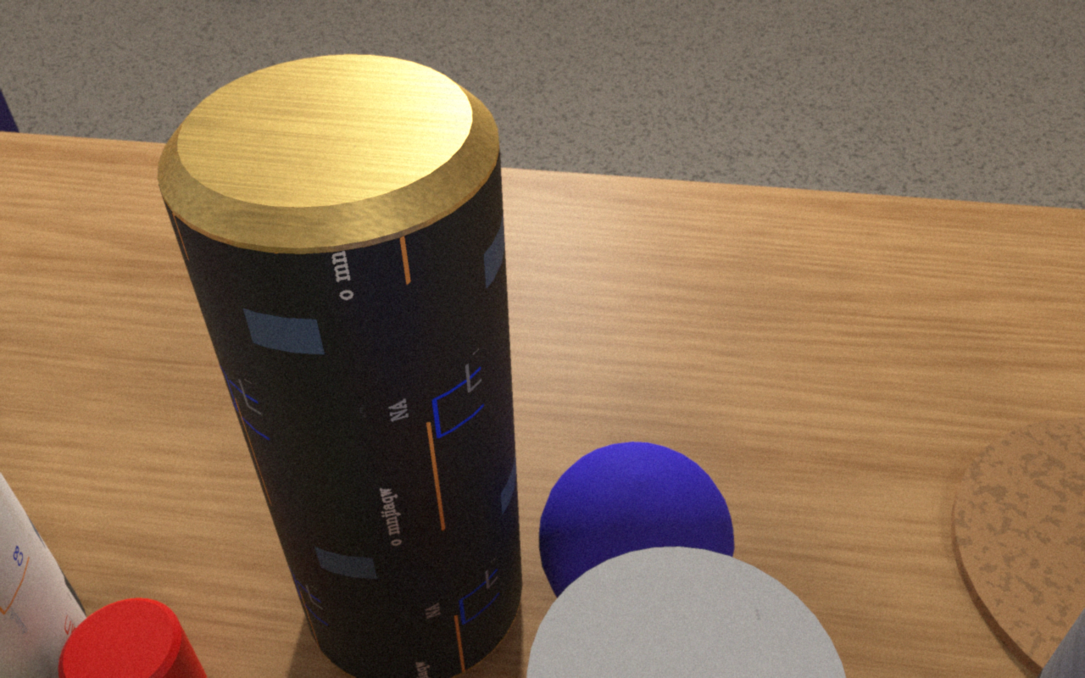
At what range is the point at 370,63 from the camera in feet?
0.54

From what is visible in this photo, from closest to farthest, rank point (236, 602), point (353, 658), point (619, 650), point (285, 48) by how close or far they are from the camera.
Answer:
point (619, 650), point (353, 658), point (236, 602), point (285, 48)

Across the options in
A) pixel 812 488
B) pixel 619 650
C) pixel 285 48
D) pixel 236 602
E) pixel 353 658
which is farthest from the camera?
pixel 285 48

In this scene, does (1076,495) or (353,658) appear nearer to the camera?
(353,658)

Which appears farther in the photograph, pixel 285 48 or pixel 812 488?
pixel 285 48

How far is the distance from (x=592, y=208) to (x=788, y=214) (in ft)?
0.24

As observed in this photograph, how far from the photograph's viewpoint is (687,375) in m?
0.30

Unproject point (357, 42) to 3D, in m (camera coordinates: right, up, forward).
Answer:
(-0.397, 0.634, 2.067)

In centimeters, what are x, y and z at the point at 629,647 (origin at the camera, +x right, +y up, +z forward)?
(0.8, -3.0, 9.3)

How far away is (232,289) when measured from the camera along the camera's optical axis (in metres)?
0.14

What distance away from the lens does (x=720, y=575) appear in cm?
9.9

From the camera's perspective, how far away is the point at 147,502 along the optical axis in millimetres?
264

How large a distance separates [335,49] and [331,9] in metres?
0.20

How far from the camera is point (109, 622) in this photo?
0.681ft

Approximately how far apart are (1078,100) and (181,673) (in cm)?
204.6

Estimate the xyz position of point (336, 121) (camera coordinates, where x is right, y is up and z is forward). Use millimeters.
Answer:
(-32, 34, 150)

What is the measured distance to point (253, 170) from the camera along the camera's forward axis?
14.0 centimetres

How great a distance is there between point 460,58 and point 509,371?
6.307ft

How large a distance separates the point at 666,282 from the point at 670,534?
139 mm

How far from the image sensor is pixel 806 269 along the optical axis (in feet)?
1.09

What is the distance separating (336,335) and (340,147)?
0.03 meters

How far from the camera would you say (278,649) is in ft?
0.76

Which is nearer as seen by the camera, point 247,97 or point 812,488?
point 247,97
